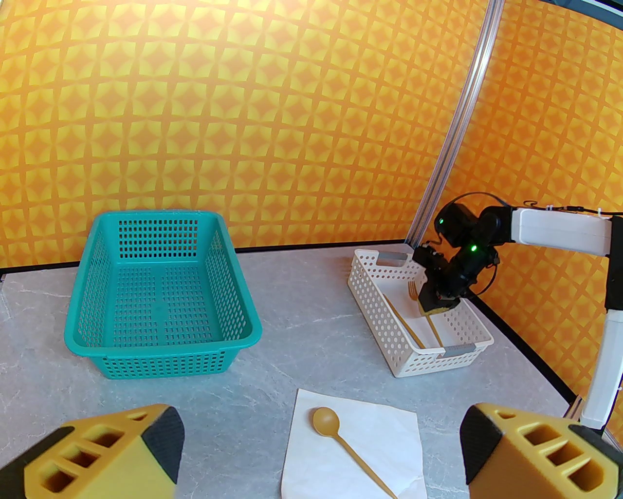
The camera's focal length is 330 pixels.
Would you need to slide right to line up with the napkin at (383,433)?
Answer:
yes
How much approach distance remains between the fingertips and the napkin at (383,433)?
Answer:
roughly 0.194 metres
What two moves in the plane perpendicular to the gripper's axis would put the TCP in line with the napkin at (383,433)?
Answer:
right by 0.116 metres, down by 0.336 metres
